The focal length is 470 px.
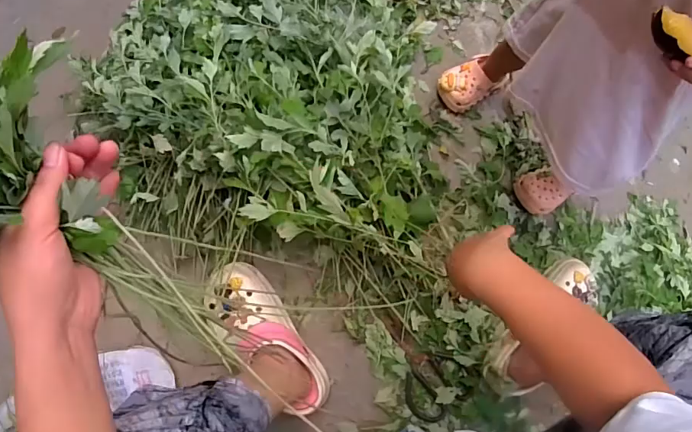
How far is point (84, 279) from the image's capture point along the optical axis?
0.753 feet

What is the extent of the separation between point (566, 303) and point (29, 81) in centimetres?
41.4

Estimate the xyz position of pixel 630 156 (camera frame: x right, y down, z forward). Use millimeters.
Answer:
(320, -81, 457)

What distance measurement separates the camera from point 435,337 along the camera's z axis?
0.723m

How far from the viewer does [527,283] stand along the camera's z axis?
38.8 centimetres

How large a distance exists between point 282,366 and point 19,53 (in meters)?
0.509

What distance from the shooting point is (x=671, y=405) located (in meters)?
0.252

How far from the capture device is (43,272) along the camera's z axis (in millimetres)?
200

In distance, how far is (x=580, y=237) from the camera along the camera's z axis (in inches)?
29.91

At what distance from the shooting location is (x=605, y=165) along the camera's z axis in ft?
1.560

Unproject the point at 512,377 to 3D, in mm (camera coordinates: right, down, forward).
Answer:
(264, 243, 667)

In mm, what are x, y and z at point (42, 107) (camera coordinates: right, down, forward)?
(-583, -242, 764)

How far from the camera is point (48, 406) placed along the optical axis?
0.194 meters

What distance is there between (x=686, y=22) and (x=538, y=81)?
0.825 feet

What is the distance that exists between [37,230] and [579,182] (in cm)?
55.3

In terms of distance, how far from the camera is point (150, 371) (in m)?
0.673

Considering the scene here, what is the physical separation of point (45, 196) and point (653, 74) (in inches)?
19.32
